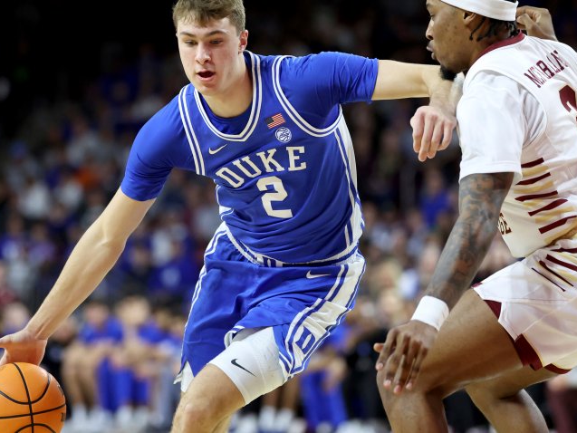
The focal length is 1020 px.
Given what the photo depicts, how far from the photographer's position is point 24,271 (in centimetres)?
1662

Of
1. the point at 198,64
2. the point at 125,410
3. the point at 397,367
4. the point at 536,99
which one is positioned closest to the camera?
the point at 397,367

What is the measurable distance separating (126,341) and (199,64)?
10146 mm

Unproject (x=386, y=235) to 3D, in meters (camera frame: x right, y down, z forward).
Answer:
(1.47, 0.29, 15.43)

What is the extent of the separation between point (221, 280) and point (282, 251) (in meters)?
0.44

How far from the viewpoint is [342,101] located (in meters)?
5.65

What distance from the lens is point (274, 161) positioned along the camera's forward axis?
18.6 feet

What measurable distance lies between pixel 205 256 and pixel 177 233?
10.7 metres

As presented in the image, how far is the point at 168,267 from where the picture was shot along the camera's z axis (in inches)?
653

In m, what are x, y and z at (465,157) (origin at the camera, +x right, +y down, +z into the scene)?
(0.72, -0.24, 4.18)

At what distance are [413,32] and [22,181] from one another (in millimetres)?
7892

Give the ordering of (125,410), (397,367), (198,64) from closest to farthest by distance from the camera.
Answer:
(397,367) < (198,64) < (125,410)

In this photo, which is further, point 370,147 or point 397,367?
point 370,147

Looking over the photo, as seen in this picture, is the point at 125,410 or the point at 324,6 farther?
the point at 324,6

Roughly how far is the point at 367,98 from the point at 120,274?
38.5ft

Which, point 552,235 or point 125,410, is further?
point 125,410

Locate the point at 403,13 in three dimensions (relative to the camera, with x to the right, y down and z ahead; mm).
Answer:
(2254, -3985, 20075)

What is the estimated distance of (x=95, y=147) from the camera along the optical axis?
62.5 ft

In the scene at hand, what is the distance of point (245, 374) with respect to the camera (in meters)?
5.35

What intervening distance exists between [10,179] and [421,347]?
16.1 meters

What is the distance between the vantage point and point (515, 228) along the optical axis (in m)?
4.84

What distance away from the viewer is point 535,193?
4.63 meters

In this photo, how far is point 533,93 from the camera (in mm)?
4467
